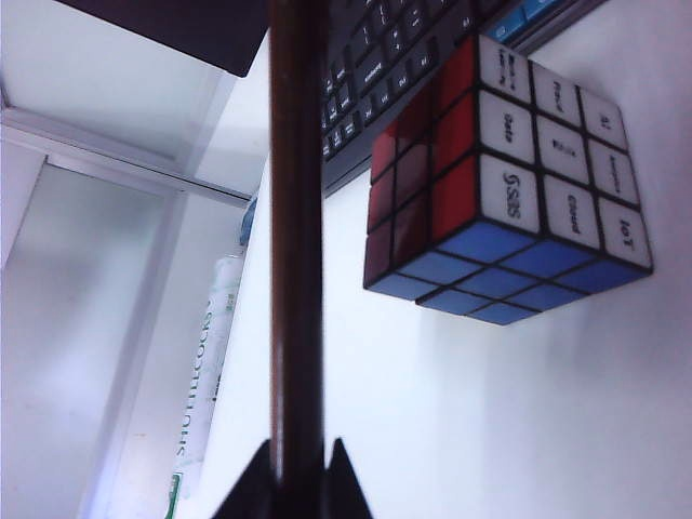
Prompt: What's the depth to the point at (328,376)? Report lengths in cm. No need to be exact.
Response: 32

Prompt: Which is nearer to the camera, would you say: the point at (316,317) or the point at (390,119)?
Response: point at (316,317)

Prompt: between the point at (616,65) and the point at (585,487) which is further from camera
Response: point at (616,65)

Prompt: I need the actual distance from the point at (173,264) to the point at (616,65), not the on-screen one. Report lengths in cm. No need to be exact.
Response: 70

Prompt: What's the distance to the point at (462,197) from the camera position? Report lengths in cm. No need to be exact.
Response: 12

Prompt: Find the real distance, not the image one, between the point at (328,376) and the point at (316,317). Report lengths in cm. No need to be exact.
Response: 23

